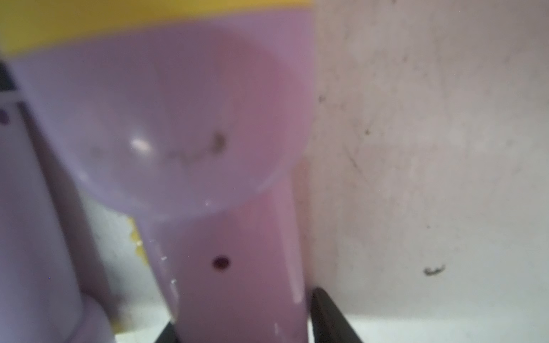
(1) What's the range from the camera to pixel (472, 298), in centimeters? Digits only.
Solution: 9.6
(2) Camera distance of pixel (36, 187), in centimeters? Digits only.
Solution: 6.6
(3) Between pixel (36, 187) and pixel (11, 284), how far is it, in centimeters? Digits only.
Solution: 2.5
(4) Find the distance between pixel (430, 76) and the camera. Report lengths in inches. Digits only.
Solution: 2.5
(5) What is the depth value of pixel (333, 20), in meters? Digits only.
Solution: 0.059
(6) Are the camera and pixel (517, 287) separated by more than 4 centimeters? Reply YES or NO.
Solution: YES
